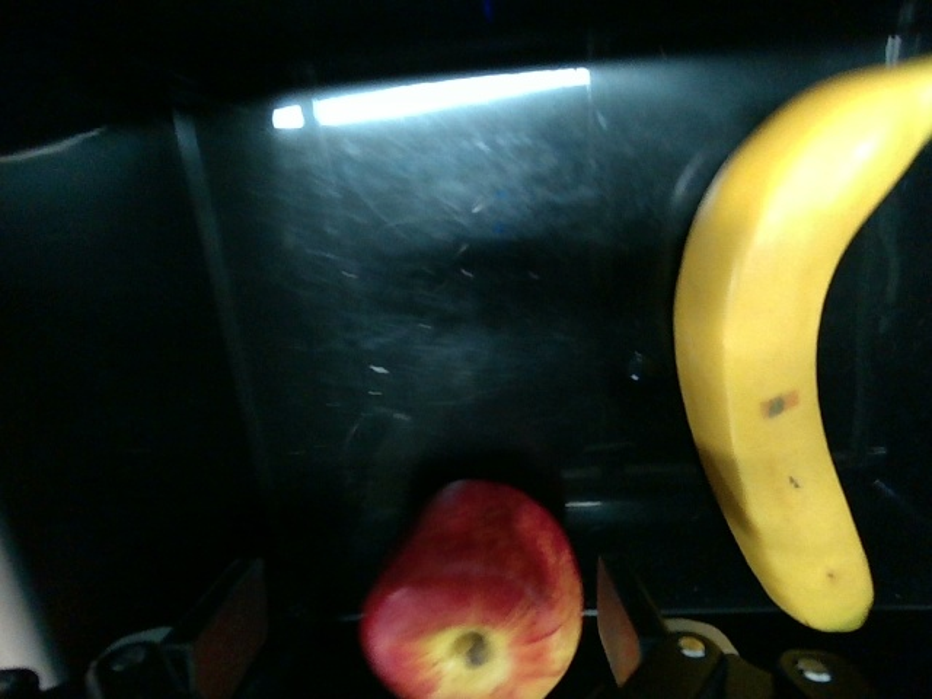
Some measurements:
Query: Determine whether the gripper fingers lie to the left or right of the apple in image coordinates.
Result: left
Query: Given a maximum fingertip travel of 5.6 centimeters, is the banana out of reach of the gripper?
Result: yes
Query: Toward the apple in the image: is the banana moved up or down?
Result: down
